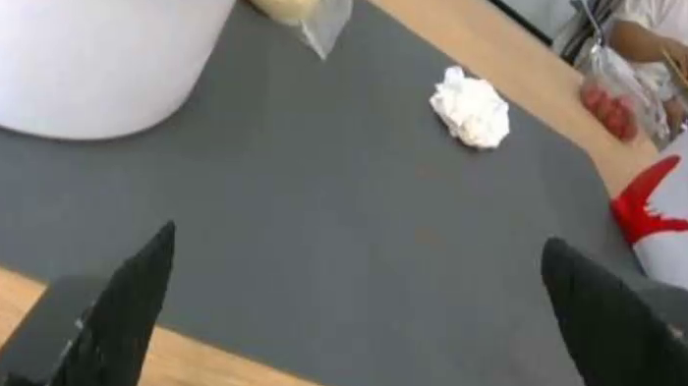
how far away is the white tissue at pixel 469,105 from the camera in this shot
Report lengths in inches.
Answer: 17.6
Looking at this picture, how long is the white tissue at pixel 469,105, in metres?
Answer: 0.088
